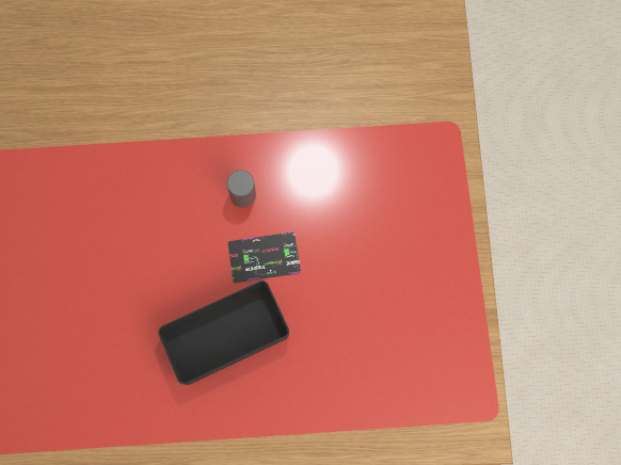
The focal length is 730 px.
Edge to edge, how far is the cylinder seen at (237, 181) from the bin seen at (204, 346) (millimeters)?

103 millimeters

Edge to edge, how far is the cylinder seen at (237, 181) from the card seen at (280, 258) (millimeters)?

41 millimeters

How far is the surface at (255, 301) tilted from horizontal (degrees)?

0 degrees

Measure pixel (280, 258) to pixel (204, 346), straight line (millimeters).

143 millimeters

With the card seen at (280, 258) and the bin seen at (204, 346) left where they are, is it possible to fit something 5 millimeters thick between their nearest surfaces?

yes

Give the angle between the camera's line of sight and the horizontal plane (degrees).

77 degrees

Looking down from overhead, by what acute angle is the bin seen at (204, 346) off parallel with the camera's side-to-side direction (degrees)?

25 degrees

